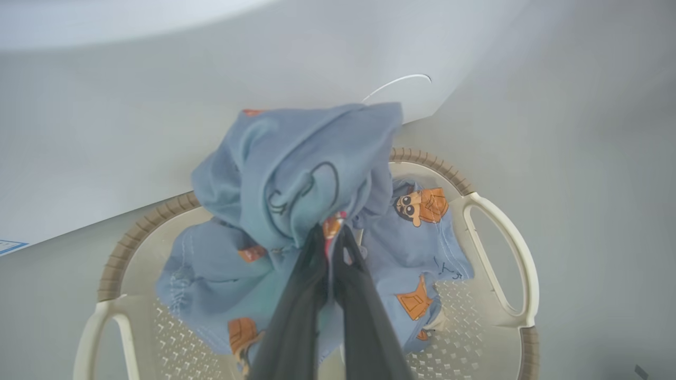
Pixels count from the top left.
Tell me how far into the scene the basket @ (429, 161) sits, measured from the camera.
~23.3 centimeters
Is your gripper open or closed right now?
Closed, or nearly so
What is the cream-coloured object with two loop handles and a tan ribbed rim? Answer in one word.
Basket
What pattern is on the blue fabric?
It has a print of orange and brown cartoon-like figures.
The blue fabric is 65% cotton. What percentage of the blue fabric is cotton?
65%
